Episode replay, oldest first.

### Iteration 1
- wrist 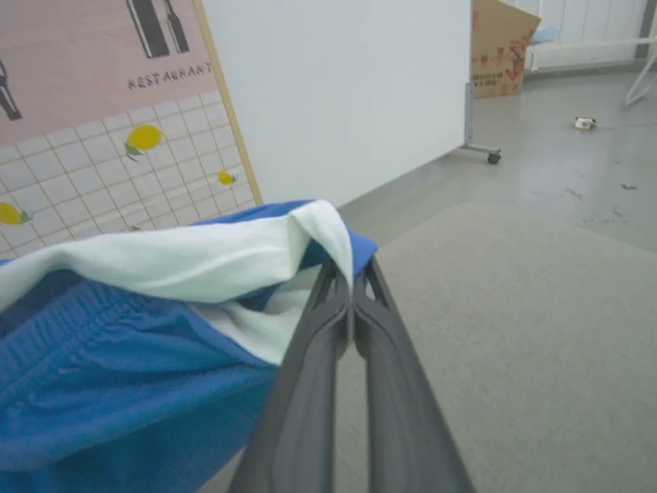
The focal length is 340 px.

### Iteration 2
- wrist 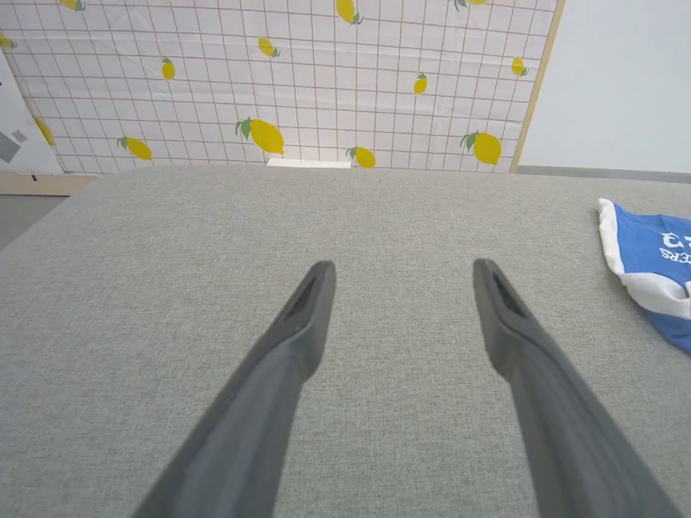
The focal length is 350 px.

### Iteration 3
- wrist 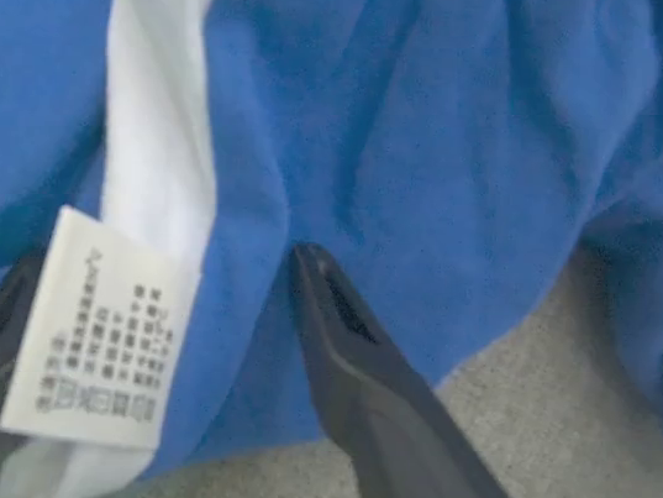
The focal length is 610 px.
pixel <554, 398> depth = 15cm
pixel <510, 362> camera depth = 14cm
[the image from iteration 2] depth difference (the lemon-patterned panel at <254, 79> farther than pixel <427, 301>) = 57cm
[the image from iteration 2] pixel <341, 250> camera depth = 31cm
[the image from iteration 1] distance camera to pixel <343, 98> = 111cm
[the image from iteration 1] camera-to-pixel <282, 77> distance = 96cm
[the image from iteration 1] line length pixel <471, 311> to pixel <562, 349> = 10cm
